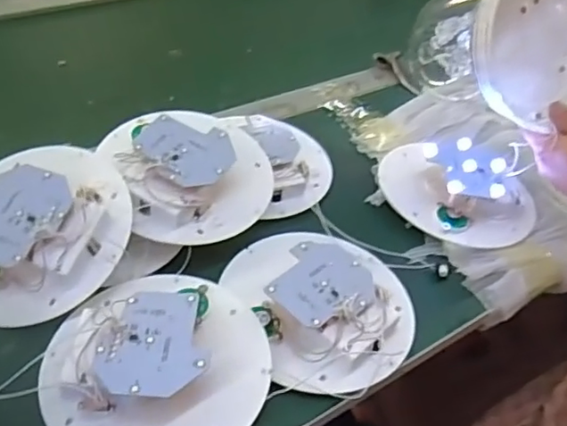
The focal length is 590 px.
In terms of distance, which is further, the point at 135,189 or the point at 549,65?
the point at 549,65

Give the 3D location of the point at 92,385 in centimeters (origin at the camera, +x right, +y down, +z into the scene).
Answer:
(-12.1, 10.8, 36.0)

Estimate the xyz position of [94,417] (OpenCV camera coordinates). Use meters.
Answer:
(-0.120, 0.130, 0.363)

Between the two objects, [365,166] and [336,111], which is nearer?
[365,166]

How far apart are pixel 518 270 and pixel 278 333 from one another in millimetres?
225

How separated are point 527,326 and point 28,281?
71.0cm

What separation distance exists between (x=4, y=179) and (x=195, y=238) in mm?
150

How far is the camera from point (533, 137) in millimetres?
525

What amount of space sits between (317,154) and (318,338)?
0.718ft

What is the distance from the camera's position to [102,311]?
39.7 cm

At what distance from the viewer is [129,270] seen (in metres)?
0.455

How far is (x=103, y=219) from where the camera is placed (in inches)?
17.01

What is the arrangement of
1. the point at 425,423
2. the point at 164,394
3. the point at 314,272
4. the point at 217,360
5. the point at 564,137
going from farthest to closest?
1. the point at 425,423
2. the point at 564,137
3. the point at 314,272
4. the point at 217,360
5. the point at 164,394

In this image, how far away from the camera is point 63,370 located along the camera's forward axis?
0.369 m

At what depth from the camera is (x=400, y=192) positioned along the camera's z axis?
21.92 inches

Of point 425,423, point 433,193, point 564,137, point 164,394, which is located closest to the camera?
point 164,394

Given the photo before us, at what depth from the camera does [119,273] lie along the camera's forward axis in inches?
17.71

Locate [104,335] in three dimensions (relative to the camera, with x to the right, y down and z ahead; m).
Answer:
(-0.118, 0.081, 0.379)

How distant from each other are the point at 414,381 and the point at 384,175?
0.246 meters

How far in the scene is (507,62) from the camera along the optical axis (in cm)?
52.1

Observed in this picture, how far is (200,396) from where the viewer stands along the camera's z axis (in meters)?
0.378

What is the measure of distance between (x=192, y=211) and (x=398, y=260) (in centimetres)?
18.2
